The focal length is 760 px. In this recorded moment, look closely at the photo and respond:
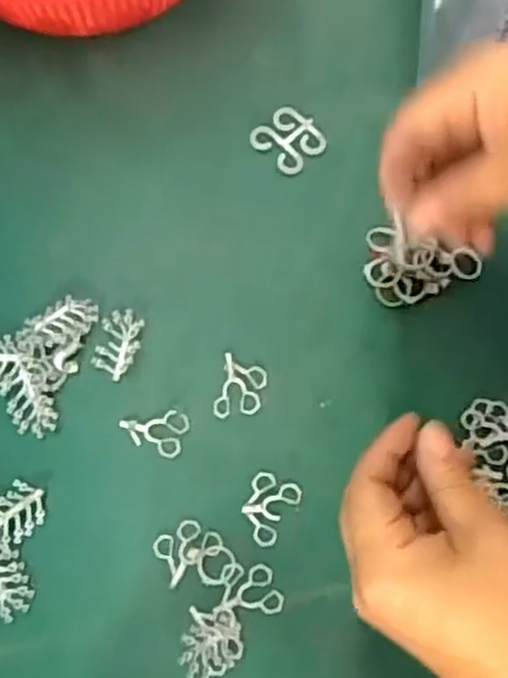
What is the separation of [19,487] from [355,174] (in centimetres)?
25.5

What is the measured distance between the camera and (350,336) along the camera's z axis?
417mm

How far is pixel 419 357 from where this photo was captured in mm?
414

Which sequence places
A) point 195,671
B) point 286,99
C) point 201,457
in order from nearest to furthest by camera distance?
point 195,671
point 201,457
point 286,99

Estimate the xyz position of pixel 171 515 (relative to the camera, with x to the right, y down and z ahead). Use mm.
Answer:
(-43, 92, 387)

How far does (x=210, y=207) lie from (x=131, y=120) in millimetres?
76

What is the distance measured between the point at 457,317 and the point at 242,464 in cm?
14.3

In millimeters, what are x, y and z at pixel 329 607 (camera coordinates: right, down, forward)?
(38, 135, 373)

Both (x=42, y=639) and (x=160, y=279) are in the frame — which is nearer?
(x=42, y=639)

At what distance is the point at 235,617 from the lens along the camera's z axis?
370 mm

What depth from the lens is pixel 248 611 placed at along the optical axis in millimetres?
374

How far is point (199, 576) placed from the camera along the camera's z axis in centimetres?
37.8

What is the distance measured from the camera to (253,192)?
0.441m

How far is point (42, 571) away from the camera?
0.375 meters

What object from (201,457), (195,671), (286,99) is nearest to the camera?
(195,671)

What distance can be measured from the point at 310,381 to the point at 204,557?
10.9 centimetres

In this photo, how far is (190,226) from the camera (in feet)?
1.424

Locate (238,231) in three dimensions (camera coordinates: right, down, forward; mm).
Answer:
(-9, -60, 434)

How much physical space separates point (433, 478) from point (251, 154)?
229 mm

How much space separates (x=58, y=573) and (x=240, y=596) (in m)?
0.094

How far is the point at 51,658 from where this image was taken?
0.366 meters
